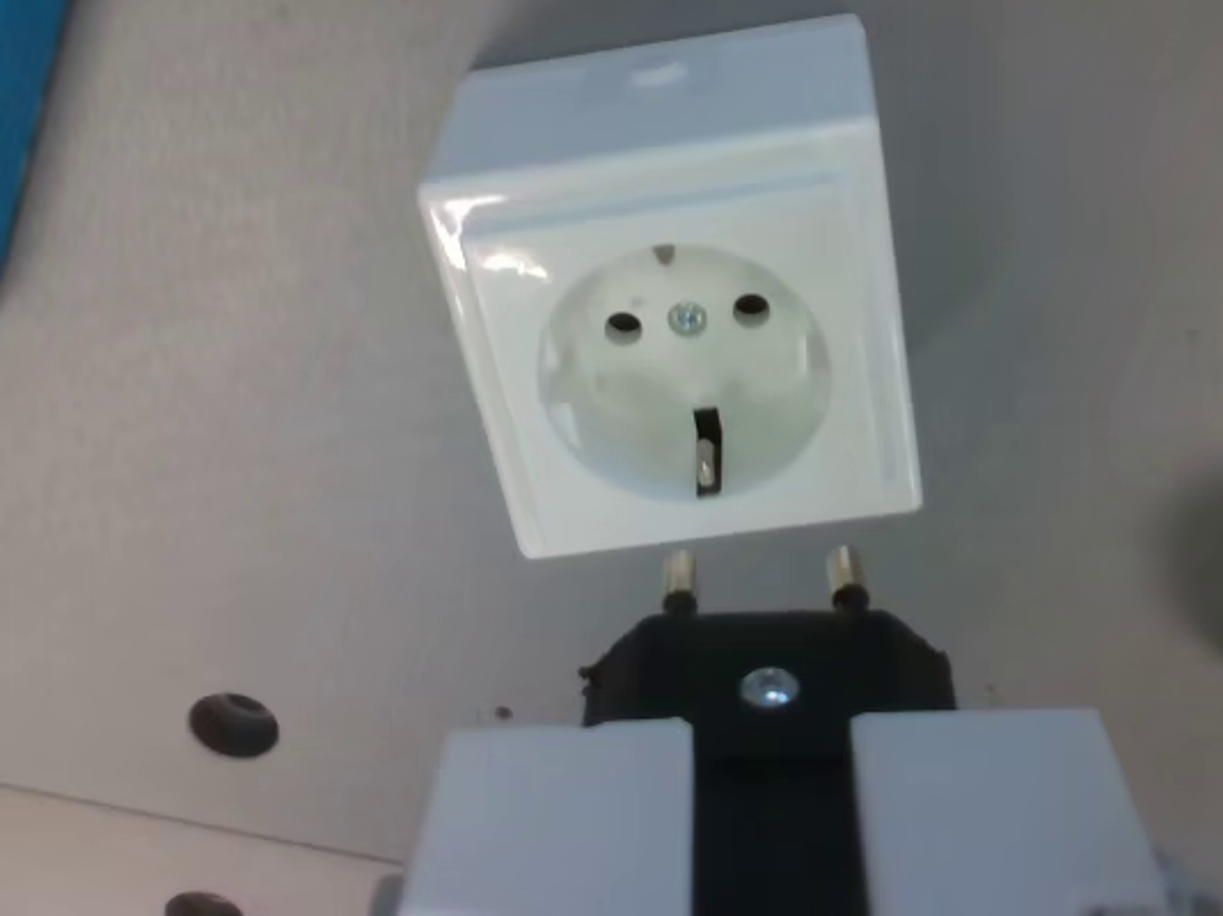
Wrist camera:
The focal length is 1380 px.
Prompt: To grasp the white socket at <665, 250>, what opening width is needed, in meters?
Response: 0.059 m, roughly.

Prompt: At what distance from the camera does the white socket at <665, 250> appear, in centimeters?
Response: Approximately 18.3 cm.

